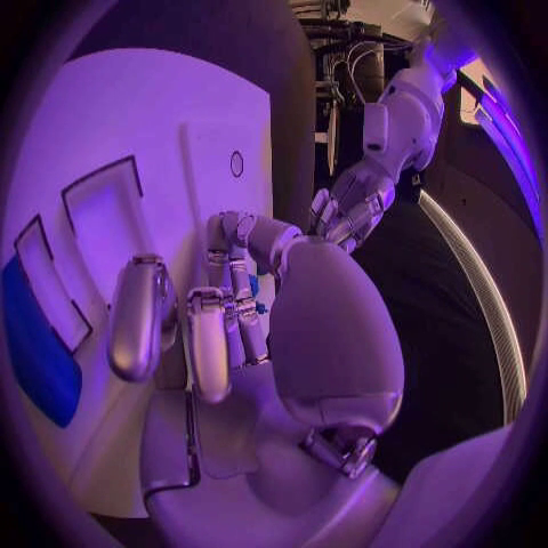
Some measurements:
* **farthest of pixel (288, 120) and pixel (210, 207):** pixel (288, 120)
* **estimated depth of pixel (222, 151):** 12.1 centimetres
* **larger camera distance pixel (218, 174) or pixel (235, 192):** pixel (235, 192)
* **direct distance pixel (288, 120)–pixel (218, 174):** 22.4 centimetres
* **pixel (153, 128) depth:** 6.4 centimetres
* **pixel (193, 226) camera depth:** 11.8 centimetres
